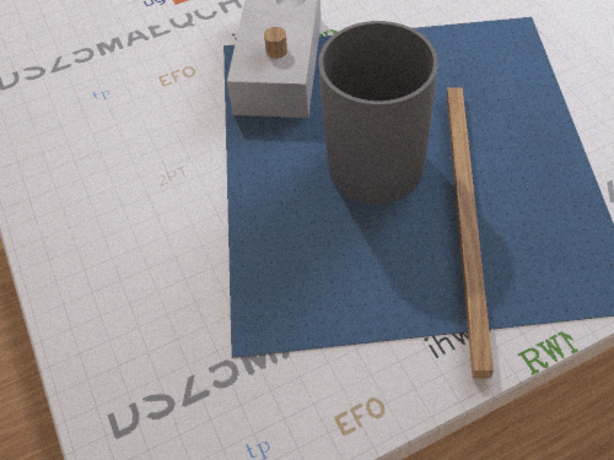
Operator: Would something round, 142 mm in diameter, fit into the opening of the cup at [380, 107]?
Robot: no
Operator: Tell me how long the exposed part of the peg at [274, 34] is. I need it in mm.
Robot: about 21 mm
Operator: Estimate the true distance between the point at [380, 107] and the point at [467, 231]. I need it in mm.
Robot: about 140 mm
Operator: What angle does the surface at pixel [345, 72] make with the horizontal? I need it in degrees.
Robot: about 89 deg
